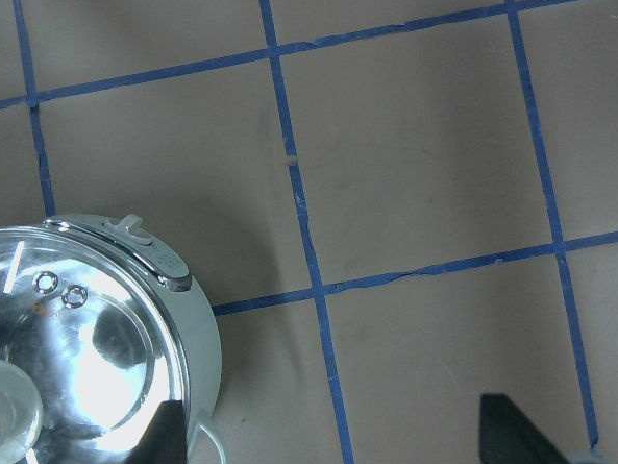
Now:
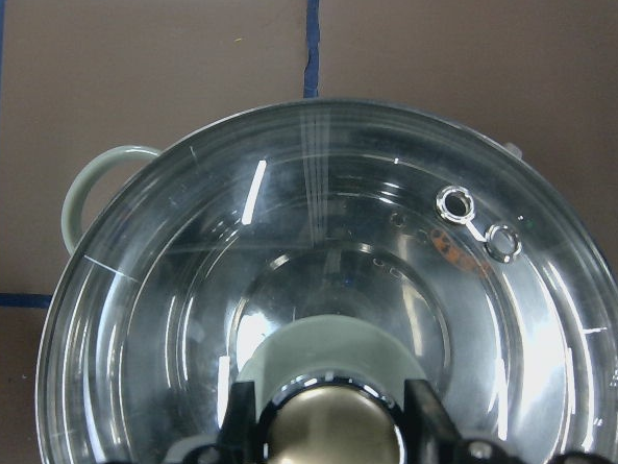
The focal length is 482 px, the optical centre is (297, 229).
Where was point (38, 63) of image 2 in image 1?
out of view
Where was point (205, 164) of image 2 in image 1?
out of view
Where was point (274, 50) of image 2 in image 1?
[14, 157]
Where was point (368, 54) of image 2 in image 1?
[80, 149]
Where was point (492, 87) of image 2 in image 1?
[169, 157]
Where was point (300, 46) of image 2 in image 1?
[32, 151]
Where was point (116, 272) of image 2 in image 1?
out of view
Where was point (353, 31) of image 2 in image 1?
[67, 134]
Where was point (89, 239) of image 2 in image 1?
out of view
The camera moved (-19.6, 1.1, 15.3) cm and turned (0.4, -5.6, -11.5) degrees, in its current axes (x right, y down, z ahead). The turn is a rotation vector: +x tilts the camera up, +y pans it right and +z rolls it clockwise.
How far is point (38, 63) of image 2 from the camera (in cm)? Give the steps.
Same point in image 1: out of view, so can't triangulate
Depth ≈ 36.5 cm
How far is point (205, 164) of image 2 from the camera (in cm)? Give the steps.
Same point in image 1: out of view, so can't triangulate
Depth ≈ 21.6 cm
